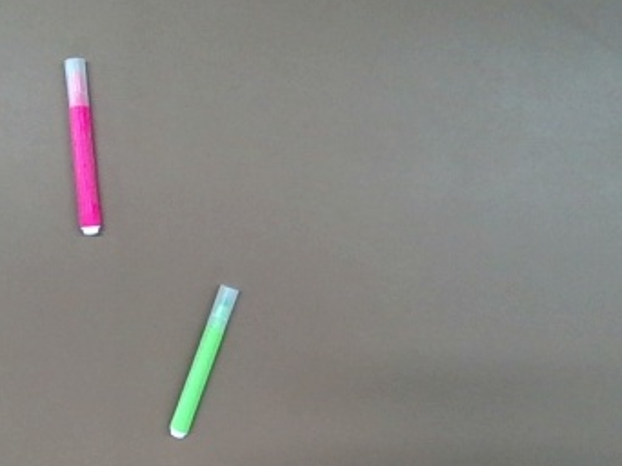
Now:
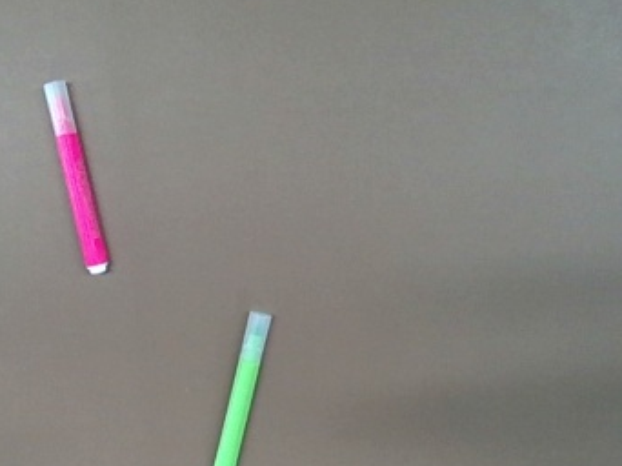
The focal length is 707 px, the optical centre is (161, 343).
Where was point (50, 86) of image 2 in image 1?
[70, 62]
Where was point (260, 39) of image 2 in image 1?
[259, 51]
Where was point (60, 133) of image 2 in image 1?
[74, 105]
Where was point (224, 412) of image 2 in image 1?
[187, 373]
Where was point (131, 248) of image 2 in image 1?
[123, 216]
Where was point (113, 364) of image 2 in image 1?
[92, 320]
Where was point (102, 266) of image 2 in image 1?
[95, 229]
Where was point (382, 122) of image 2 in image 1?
[350, 137]
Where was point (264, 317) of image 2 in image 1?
[232, 291]
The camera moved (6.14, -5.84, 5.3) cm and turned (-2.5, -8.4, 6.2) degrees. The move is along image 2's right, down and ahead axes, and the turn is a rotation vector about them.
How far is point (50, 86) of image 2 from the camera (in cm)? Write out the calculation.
Same point in image 1: (70, 62)
Lens distortion: small
With the camera's turn undone = (70, 62) rotated by (2.5, 8.4, -6.2) degrees = (142, 35)
Parallax in x = 142 - 50 = 92 px
Pixels from centre = 142 - 161 = -19 px
Depth = (focal length * move right - pixels from centre * move ahead) / parallax = (707 * 6.14 - (-19) * 5.3) / 92 = (4340.98 - (-100.7)) / 92 = 4441.68 / 92 = 48.3 cm
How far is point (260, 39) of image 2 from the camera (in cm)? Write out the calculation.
Same point in image 1: (259, 51)
Lens distortion: small
With the camera's turn undone = (259, 51) rotated by (2.5, 8.4, -6.2) degrees = (335, -10)
Parallax in x = 335 - 260 = 75 px
Pixels from centre = 335 - 161 = 174 px
Depth = (focal length * move right - pixels from centre * move ahead) / parallax = (707 * 6.14 - 174 * 5.3) / 75 = (4340.98 - 922.2) / 75 = 3418.78 / 75 = 45.6 cm
